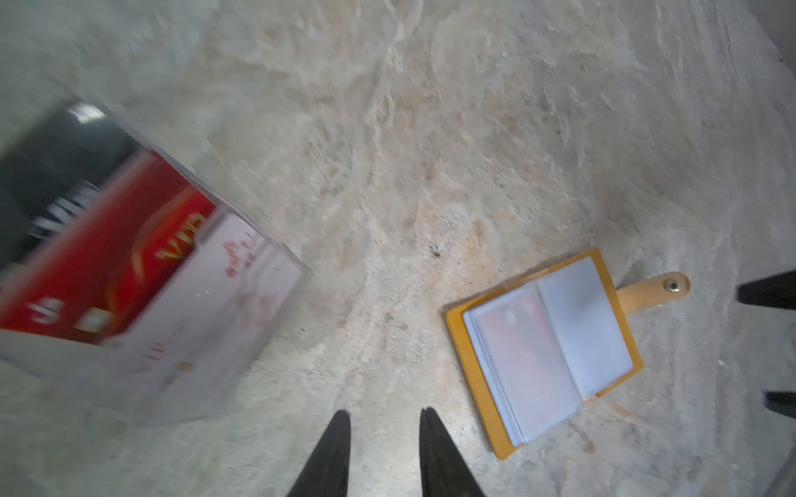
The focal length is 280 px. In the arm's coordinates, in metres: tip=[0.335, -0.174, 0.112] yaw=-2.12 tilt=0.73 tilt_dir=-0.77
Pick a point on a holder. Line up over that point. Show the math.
Holder: at (473, 374)
Going straight down, the gripper lands at: (350, 381)
Gap right in the image ≈ 0.091 m
Gap up in the image ≈ 0.003 m
Image right, in the arm's axes = (cos(yaw), sin(yaw)) = (cos(-2.12), sin(-2.12)) = (-0.522, -0.853)
Image up, in the arm's axes = (-sin(yaw), cos(yaw)) = (0.853, -0.522)
Move = gap right * image right + gap up * image up = 0.091 * (-0.522, -0.853) + 0.003 * (0.853, -0.522) = (-0.045, -0.079) m
Goal = tip + move = (0.335, -0.174) + (-0.045, -0.079) = (0.290, -0.253) m
Length of the move = sqrt((-0.045)^2 + (-0.079)^2) = 0.091 m
Lined up before moving (within 0.02 m)? 0.091 >= 0.02, so no
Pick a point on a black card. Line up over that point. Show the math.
Black card: at (56, 180)
Going straight down, the gripper lands at: (350, 381)
Gap right in the image ≈ -0.137 m
Gap up in the image ≈ 0.091 m
Image right, in the arm's axes = (cos(yaw), sin(yaw)) = (cos(-2.12), sin(-2.12)) = (-0.522, -0.853)
Image up, in the arm's axes = (-sin(yaw), cos(yaw)) = (0.853, -0.522)
Move = gap right * image right + gap up * image up = -0.137 * (-0.522, -0.853) + 0.091 * (0.853, -0.522) = (0.149, 0.069) m
Goal = tip + move = (0.335, -0.174) + (0.149, 0.069) = (0.484, -0.105) m
Length of the move = sqrt(0.149^2 + 0.069^2) = 0.164 m
Lined up before moving (within 0.02 m)? 0.164 >= 0.02, so no
